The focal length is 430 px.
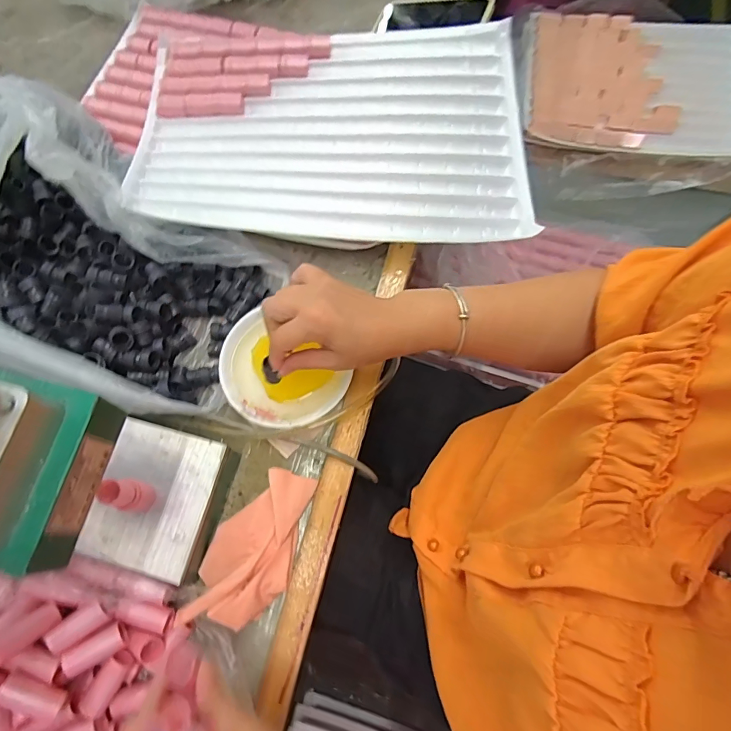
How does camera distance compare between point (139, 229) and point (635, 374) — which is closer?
point (635, 374)

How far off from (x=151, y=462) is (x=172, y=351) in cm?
12.7

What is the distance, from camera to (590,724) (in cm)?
19.3

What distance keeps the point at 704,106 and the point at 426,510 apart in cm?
93.4

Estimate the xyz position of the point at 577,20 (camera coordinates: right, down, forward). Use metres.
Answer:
(0.398, -0.659, 0.917)

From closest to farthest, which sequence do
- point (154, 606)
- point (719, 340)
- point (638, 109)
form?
point (719, 340) → point (154, 606) → point (638, 109)

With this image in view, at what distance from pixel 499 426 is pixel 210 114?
49.5 cm

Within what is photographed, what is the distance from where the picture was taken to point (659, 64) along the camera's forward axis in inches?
35.46

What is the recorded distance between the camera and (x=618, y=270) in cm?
35.8

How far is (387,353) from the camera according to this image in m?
0.361

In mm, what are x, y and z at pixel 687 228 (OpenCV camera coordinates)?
(646, -272, 960)

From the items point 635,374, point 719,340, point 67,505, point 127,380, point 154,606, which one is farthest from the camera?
point 127,380

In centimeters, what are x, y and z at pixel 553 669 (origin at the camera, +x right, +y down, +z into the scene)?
(9.3, 15.4, 21.4)

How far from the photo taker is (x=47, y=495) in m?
0.187

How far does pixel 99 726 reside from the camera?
30.2cm

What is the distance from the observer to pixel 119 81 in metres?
0.566

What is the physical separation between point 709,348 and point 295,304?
0.259 meters

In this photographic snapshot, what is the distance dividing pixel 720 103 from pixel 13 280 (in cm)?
115.8

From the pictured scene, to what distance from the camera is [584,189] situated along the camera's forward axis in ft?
2.896

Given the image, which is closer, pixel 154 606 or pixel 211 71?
pixel 154 606

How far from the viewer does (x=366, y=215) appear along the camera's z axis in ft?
1.560

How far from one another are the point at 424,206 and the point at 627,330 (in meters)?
0.255

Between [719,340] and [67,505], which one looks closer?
[67,505]
